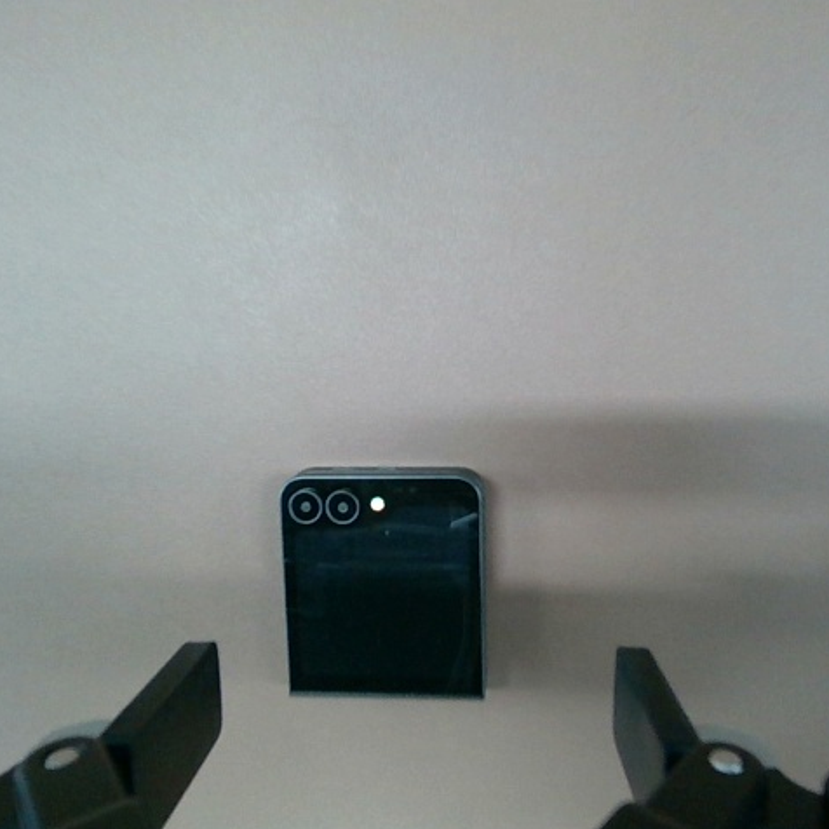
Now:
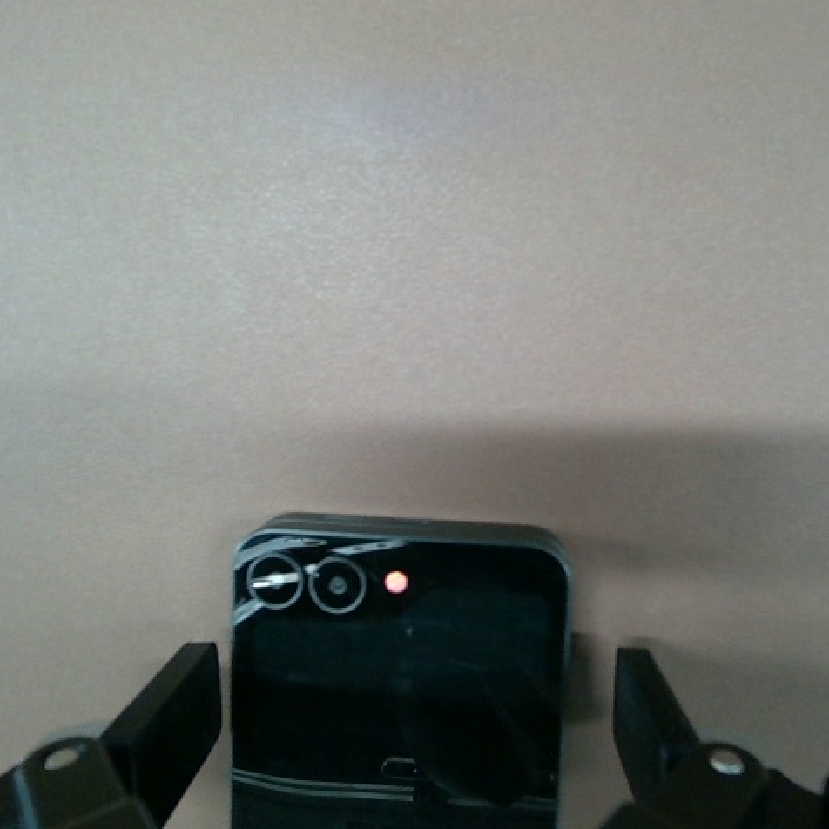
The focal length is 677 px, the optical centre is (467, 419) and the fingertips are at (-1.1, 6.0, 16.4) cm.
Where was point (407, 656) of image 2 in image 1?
[387, 549]
